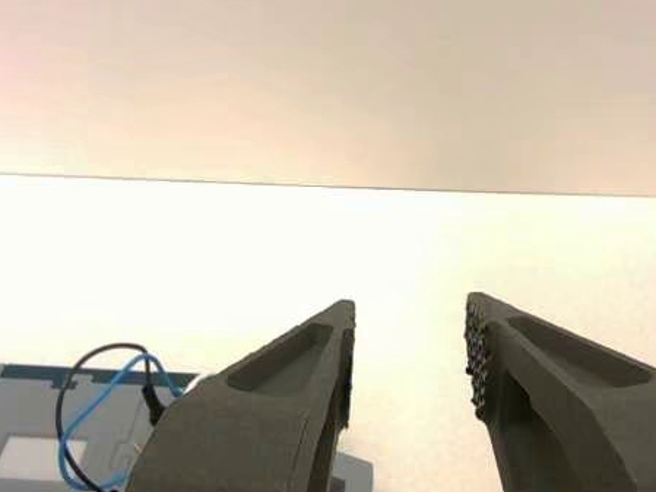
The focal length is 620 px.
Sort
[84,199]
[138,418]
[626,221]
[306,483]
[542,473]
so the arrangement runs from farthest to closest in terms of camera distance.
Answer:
[84,199], [626,221], [138,418], [542,473], [306,483]

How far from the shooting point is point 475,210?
599 mm

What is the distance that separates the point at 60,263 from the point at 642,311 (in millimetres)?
519

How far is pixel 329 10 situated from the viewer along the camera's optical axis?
505mm

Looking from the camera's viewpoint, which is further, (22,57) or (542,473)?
(22,57)

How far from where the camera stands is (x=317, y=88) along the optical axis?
56.0 centimetres

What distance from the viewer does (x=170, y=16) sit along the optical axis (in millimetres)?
528

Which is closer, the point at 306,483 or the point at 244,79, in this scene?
the point at 306,483

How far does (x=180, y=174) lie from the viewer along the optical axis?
0.656m

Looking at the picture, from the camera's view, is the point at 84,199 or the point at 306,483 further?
the point at 84,199

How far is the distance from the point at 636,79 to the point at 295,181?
33.5cm

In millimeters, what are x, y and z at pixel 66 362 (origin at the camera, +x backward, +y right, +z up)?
(-521, -210, -94)

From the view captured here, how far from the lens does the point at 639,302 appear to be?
513 mm

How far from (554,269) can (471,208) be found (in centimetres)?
10.2

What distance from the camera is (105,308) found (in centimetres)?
55.4

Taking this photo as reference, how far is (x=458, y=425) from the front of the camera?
457 mm

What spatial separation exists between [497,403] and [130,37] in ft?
1.710

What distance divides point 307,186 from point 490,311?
0.527m

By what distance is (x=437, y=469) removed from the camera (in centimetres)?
43.8

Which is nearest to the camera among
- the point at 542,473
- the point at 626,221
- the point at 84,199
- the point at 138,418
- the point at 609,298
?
the point at 542,473

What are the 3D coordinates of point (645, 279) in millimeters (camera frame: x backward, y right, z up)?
(-528, 279, -30)

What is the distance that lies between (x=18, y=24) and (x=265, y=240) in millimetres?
288

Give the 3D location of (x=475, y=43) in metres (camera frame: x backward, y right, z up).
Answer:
(-0.508, 0.125, 0.172)
